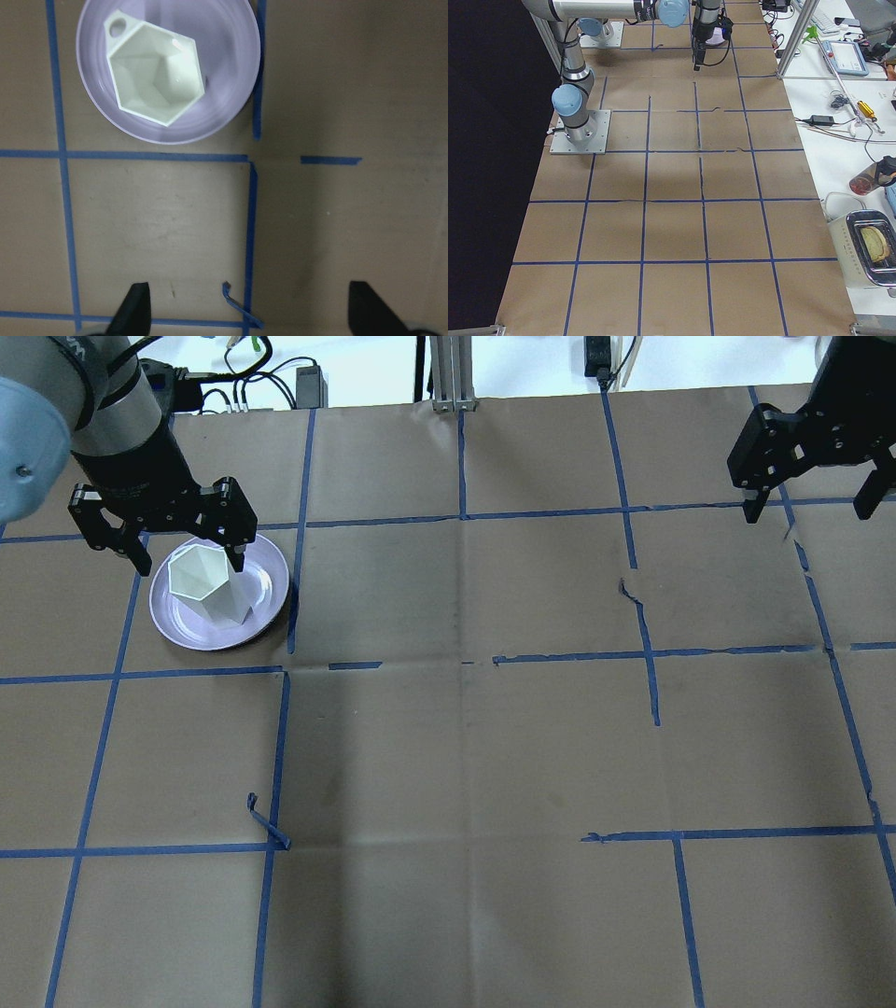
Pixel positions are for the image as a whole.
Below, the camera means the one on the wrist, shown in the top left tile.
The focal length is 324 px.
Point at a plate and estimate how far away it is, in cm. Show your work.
Pixel: (227, 91)
Edges: (80, 72), (257, 72)
Size in the image = 257 - 80 = 177 px
True size ≈ 19.7 cm
Depth = focal length · true size / size in the image = 324 · 19.7 / 177 = 36.1 cm
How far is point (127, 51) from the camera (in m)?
0.300
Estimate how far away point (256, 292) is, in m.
0.441
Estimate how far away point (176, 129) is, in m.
0.384
